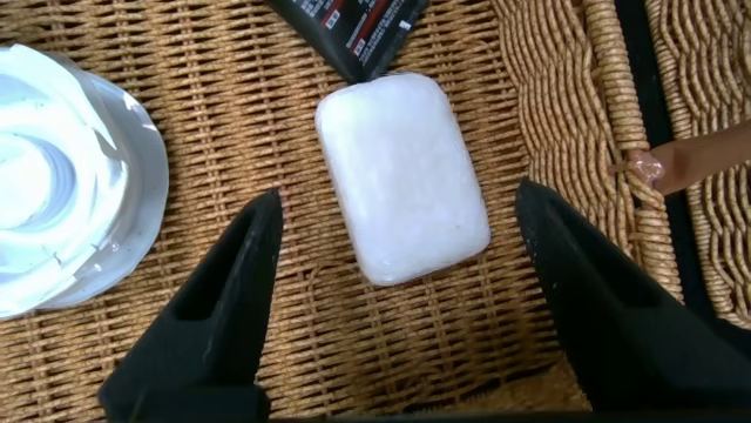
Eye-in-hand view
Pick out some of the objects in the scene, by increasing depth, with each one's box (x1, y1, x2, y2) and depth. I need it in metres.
white soap bar: [316, 74, 490, 286]; 0.157 m
black packet: [266, 0, 428, 83]; 0.172 m

